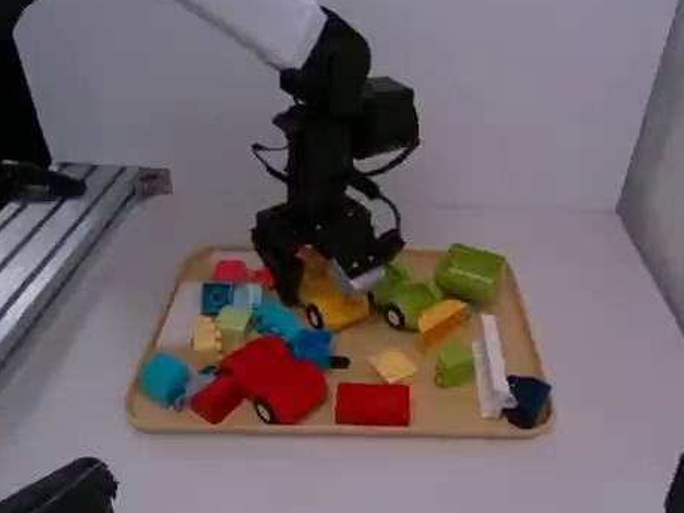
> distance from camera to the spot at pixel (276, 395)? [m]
around 0.501 m
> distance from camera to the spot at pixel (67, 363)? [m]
around 0.574 m
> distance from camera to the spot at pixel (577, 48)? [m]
around 0.686 m
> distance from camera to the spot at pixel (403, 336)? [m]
around 0.597 m
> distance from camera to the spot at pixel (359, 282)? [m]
around 0.576 m
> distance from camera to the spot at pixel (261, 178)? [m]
around 0.820 m
